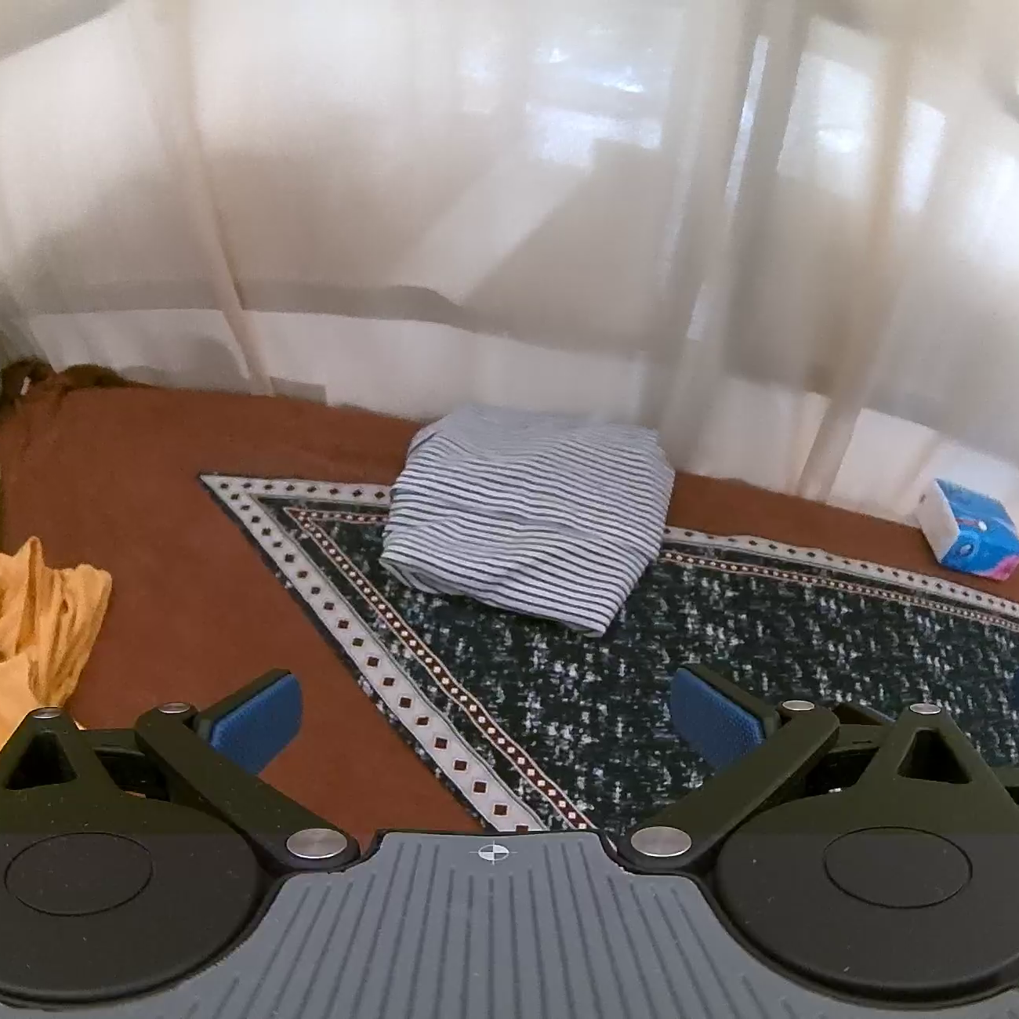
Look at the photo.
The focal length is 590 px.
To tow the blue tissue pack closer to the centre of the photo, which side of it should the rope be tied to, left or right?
left
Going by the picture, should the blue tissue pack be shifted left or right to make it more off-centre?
right
